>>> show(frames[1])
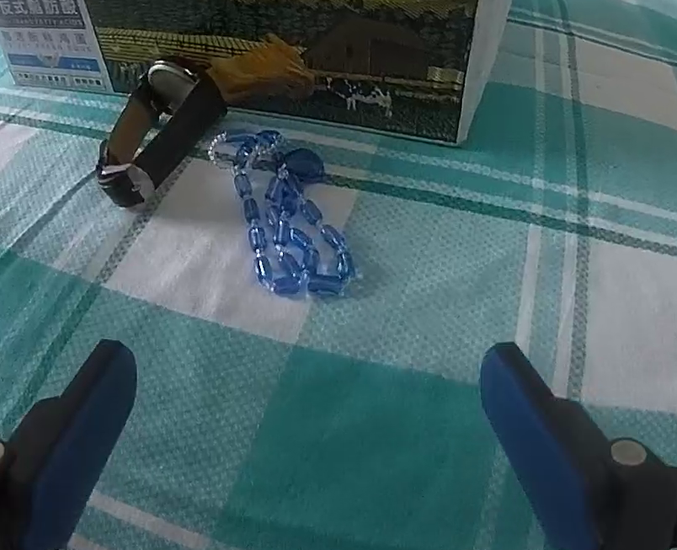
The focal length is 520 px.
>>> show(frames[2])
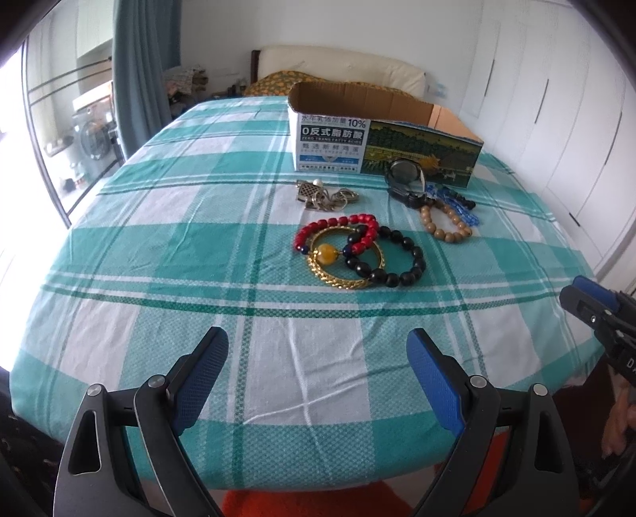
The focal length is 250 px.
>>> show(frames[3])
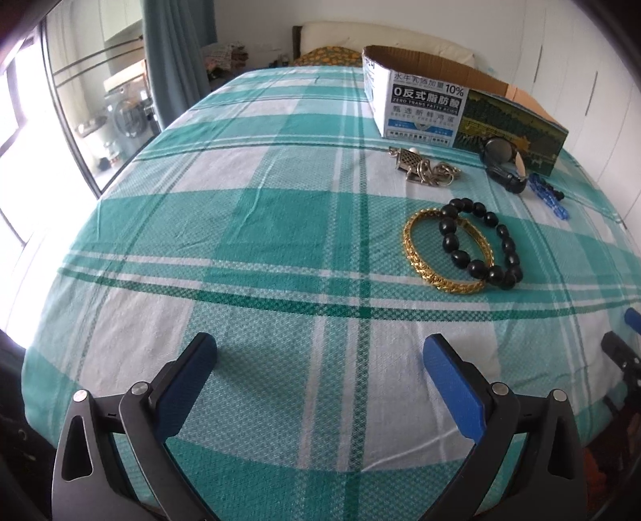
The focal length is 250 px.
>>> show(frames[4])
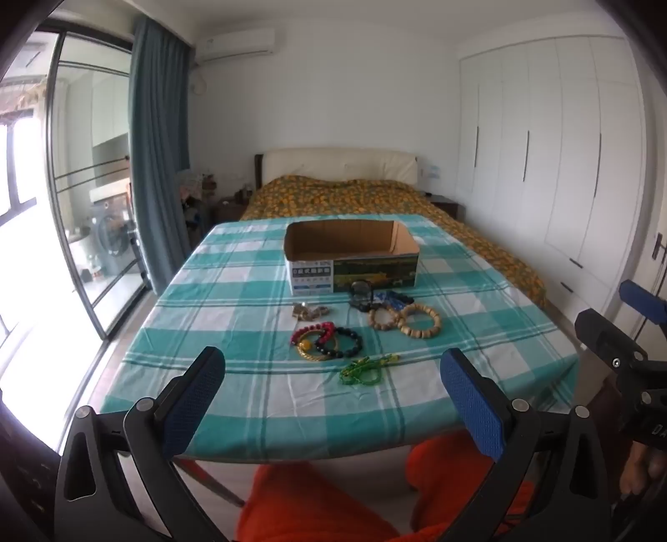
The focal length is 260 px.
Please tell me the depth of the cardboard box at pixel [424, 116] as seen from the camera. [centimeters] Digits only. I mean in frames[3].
20.8
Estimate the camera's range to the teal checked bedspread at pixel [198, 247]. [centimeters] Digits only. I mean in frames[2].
20.1
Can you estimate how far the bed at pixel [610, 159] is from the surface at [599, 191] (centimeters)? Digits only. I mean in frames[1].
2.6
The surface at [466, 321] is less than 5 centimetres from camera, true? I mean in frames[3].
no
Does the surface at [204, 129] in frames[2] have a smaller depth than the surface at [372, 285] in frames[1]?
no
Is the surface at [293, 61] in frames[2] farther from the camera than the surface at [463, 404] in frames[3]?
yes
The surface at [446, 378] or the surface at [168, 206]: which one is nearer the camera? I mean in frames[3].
surface at [446, 378]
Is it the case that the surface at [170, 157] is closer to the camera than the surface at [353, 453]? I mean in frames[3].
no
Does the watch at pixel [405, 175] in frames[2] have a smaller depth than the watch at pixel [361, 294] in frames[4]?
yes
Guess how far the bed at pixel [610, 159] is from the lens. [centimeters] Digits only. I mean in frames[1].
22.6
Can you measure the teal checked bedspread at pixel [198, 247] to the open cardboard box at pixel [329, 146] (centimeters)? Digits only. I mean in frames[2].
19.2
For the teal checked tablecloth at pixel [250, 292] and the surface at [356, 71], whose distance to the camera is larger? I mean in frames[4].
surface at [356, 71]
